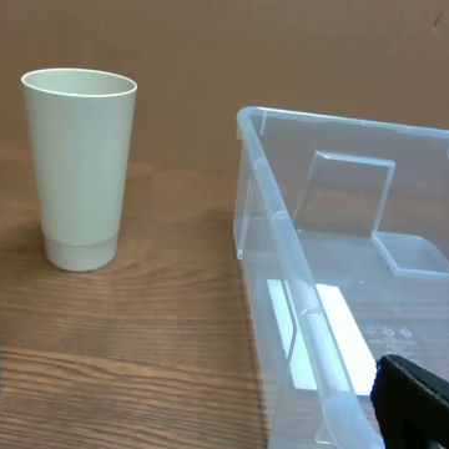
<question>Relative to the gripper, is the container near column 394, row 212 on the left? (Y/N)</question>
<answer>N</answer>
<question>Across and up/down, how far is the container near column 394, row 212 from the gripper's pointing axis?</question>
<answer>It's 0.241 meters to the right and 0.113 meters down.</answer>
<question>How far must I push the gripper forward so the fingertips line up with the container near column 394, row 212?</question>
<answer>0.340 meters from the fingertips.</answer>
